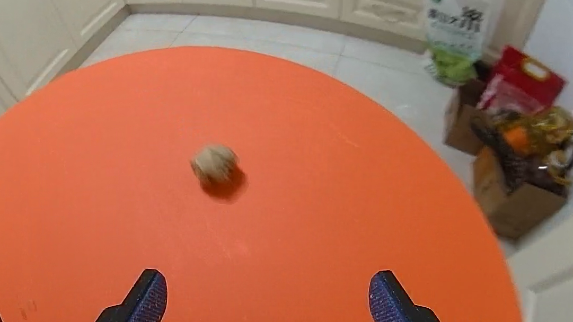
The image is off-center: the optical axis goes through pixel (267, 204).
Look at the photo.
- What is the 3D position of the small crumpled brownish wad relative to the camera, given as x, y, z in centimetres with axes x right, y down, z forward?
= (-3.0, -1.6, 19.0)
